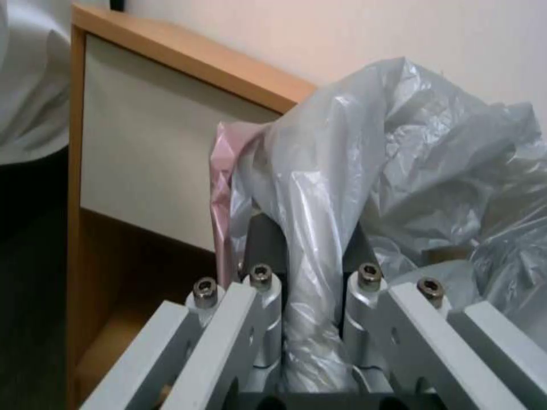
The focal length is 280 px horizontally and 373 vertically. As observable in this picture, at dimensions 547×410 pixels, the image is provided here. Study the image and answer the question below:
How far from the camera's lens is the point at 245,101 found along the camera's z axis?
0.282 metres

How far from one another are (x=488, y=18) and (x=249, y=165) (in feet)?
2.212

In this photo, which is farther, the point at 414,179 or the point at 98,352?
the point at 98,352

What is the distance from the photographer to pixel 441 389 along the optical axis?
0.064 metres

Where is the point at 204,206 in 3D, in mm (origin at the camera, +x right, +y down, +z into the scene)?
(-78, 3, 322)

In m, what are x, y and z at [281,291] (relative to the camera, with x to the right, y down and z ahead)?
(0.003, 0.024, 0.103)

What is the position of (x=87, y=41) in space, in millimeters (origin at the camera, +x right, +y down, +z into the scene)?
(-178, -117, 268)

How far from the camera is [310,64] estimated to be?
0.586 m

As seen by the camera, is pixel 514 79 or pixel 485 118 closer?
pixel 485 118

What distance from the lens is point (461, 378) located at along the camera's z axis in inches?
2.38

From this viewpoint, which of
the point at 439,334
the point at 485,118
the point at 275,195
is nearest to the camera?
the point at 439,334

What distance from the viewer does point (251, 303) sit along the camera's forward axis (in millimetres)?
82

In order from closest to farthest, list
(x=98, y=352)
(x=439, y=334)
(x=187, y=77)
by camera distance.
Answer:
1. (x=439, y=334)
2. (x=187, y=77)
3. (x=98, y=352)

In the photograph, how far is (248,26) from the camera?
1.853ft

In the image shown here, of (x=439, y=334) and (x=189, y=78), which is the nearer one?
(x=439, y=334)

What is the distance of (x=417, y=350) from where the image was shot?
73mm

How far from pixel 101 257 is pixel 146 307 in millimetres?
146

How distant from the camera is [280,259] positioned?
0.107 m

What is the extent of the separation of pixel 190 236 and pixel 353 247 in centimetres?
25.8

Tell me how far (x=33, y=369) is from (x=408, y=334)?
1.929 ft

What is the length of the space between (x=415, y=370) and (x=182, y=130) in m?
0.274

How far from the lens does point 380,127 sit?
0.129 m
